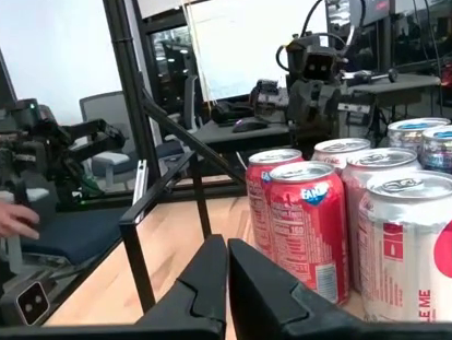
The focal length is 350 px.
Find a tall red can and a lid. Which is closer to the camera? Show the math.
Tall red can: pixel (264, 161), depth: about 35.4 cm
Lid: pixel (300, 172), depth: about 29.7 cm
Depths: 29.7 < 35.4
Closer to the camera: lid
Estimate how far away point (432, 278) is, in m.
0.212
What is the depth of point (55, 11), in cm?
325.8
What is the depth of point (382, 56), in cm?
141.3
